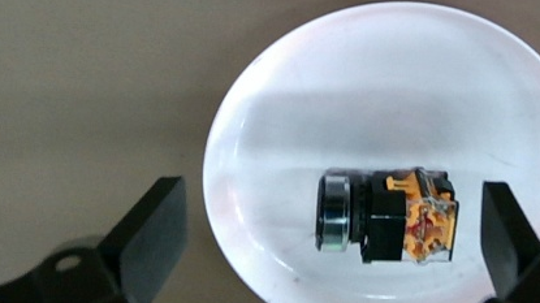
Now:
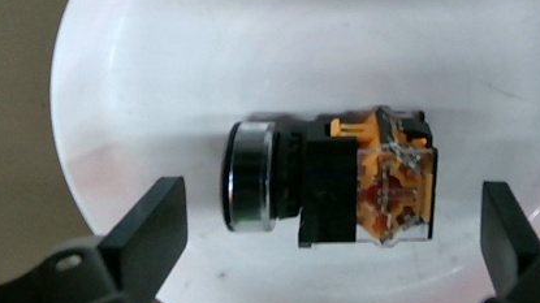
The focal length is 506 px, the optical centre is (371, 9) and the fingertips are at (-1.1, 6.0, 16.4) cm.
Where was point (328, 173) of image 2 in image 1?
[387, 215]
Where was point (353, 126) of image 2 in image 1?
[401, 182]
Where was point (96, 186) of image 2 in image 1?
[223, 213]
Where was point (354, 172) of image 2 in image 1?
[404, 215]
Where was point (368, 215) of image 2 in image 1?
[410, 243]
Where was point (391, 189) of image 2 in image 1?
[426, 226]
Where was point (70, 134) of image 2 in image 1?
[212, 178]
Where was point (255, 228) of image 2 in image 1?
[335, 249]
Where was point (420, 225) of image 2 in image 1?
[444, 251]
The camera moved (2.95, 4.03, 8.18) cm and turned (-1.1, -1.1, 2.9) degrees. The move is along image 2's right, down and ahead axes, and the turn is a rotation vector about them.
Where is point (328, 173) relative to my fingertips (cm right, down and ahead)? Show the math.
In image 1: (387, 215)
Lens distortion: small
Without the rotation = (387, 215) rotated by (1.1, 1.1, -2.9) degrees = (407, 203)
Shift in x = 407 - 328 = 79 px
Pixels from centre = 407 - 371 = 36 px
Depth = (focal length * move right - pixels from centre * move ahead) / shift = (506 * 2.95 - 36 * 8.18) / 79 = (1492.7 - 294.48) / 79 = 1198.22 / 79 = 15.2 cm
Right of the camera = (x - centre x) * depth / focal length = (328 - 371) * 15.2 / 506 = -1.3 cm
Down from the camera = (y - centre y) * depth / focal length = (173 - 9) * 15.2 / 506 = 4.9 cm
Offset = (right, down, depth) - fingertips = (-1.3, 4.9, 15.2) - (-1.1, 6.0, 16.4) = (-0.2, -1.1, -1.2) cm
Would the fingertips close on that exact spot? maybe
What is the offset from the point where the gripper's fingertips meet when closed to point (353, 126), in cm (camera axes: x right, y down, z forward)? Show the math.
In image 1: (401, 182)
Lens distortion: small
Without the rotation = (401, 182) rotated by (1.1, 1.1, -2.9) degrees = (419, 169)
Shift in x = 419 - 353 = 66 px
Pixels from centre = 419 - 371 = 48 px
Depth = (focal length * move right - pixels from centre * move ahead) / shift = (506 * 2.95 - 48 * 8.18) / 66 = (1492.7 - 392.64) / 66 = 1100.06 / 66 = 16.7 cm
Right of the camera = (x - centre x) * depth / focal length = (353 - 371) * 16.7 / 506 = -0.6 cm
Down from the camera = (y - centre y) * depth / focal length = (126 - 9) * 16.7 / 506 = 3.9 cm
Offset = (right, down, depth) - fingertips = (-0.6, 3.9, 16.7) - (-1.1, 6.0, 16.4) = (0.5, -2.1, 0.3) cm
Would the fingertips close on that exact spot? no
